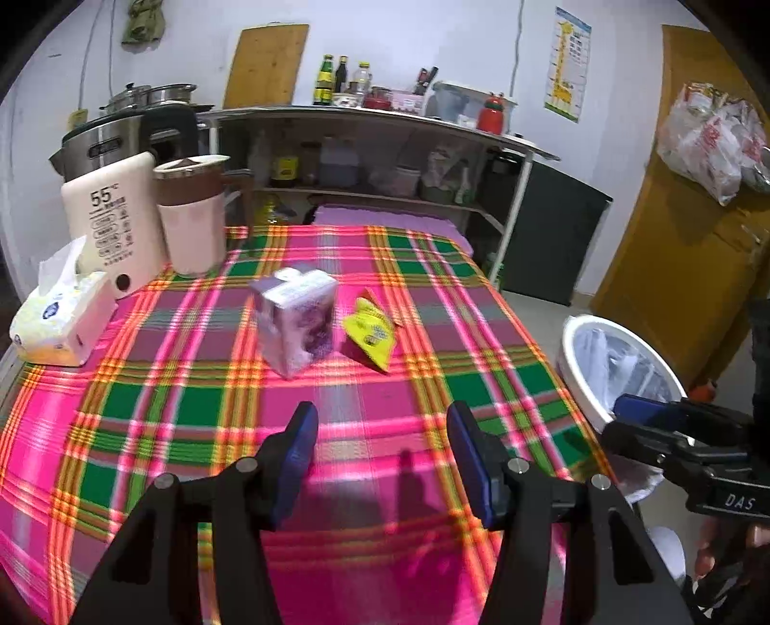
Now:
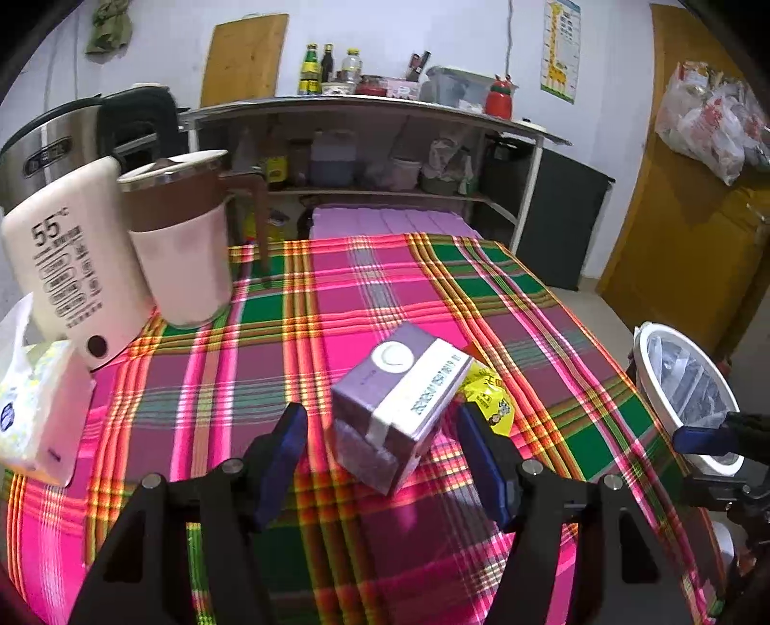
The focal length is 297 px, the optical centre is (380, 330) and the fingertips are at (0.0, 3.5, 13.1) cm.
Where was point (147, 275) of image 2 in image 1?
[167, 236]
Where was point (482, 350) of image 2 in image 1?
[395, 307]
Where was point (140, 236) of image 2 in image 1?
[165, 209]
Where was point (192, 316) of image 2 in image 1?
[194, 269]
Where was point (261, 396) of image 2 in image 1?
[226, 316]
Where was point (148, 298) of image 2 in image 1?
[165, 254]
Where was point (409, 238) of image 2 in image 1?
[368, 229]
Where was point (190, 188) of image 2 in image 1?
[202, 181]
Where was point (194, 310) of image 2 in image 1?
[196, 264]
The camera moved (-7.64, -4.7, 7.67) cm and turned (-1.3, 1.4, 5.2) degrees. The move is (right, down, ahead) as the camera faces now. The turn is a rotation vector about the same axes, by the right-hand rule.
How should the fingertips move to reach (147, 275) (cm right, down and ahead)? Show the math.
Same point in image 1: (167, 236)
Lens distortion: too large to triangulate
Depth ≈ 17.2 cm
Right of the camera ≈ -17.8 cm
Down from the camera ≈ -4.2 cm
From the fingertips = (right, down, depth) − fingertips = (-17.8, -4.2, 17.2) − (0.0, 3.5, 13.1) = (-17.8, -7.7, 4.1) cm
Is that point where the fingertips would close? no
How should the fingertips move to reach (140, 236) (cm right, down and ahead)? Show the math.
Same point in image 1: (165, 209)
Lens distortion: too large to triangulate
Depth ≈ 14.8 cm
Right of the camera ≈ -16.8 cm
Down from the camera ≈ -6.6 cm
From the fingertips = (right, down, depth) − fingertips = (-16.8, -6.6, 14.8) − (0.0, 3.5, 13.1) = (-16.8, -10.1, 1.7) cm
Is that point where the fingertips would close? no
